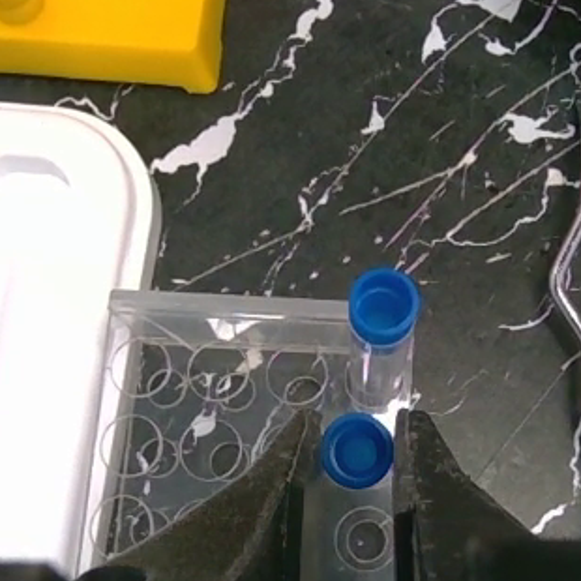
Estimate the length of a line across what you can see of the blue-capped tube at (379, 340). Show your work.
True size ~ 1.1 cm
Edges: (353, 340), (413, 340)
Apparent size = 413 - 353 = 60 px
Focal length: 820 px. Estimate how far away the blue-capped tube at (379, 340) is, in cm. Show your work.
Depth = focal length * true size / apparent size = 820 * 1.1 / 60 = 15.0 cm
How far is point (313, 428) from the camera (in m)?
0.134
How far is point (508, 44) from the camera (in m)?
0.259
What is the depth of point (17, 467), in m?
0.208
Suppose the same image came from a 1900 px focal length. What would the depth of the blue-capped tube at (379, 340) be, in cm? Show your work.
Depth = focal length * true size / apparent size = 1900 * 1.1 / 60 = 34.8 cm
